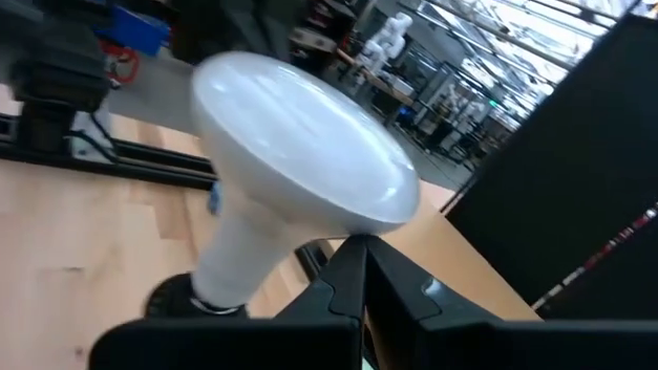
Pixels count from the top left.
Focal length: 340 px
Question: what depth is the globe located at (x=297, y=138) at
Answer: About 11.0cm.

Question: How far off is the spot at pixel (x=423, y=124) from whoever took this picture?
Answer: About 526.2cm.

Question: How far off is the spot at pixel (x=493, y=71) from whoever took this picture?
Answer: About 496.6cm.

